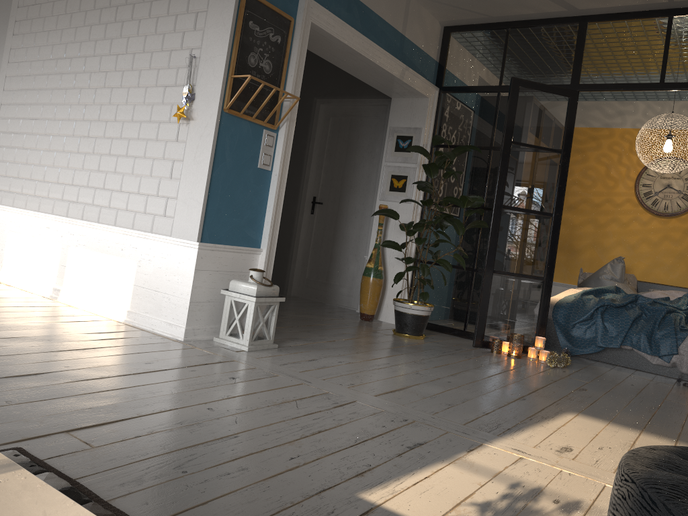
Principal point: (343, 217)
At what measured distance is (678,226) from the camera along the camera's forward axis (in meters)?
6.99

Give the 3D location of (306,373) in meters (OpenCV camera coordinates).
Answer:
(-0.20, 0.84, 3.21)

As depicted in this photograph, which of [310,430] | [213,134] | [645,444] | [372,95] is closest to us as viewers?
[310,430]

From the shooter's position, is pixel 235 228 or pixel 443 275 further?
pixel 443 275

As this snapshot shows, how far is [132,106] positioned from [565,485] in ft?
11.2

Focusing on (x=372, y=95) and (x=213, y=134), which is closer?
(x=213, y=134)

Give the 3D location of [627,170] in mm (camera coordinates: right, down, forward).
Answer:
(3509, -582, 7348)

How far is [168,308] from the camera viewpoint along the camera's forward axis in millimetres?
3658

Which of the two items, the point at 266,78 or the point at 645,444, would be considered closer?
the point at 645,444

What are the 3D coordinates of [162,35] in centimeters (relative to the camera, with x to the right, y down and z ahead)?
(-120, -120, 395)

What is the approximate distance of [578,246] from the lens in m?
7.56

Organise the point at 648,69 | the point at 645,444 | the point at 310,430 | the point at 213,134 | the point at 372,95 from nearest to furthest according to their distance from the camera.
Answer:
the point at 310,430 < the point at 645,444 < the point at 213,134 < the point at 648,69 < the point at 372,95

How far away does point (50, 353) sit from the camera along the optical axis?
2.84 metres

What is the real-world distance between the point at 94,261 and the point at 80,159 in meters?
0.77

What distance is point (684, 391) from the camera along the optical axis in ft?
14.6

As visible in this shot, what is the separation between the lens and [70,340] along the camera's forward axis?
3133 millimetres

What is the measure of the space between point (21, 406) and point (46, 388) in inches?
9.6

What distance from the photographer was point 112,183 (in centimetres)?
407

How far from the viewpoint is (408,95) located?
19.1ft

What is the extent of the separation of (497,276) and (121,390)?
3.40 metres

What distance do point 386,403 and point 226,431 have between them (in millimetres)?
943

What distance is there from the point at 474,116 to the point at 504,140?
0.75 m

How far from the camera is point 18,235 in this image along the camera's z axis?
4.70 metres
